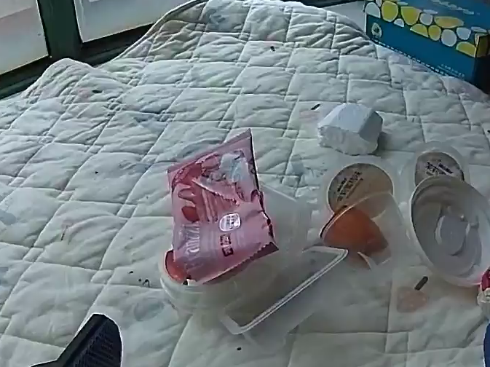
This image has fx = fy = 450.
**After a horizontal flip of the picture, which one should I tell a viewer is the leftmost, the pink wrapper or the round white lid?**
the round white lid

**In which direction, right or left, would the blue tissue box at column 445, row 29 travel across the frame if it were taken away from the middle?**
right

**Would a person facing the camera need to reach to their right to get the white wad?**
no

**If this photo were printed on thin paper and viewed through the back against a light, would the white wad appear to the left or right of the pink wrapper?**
left

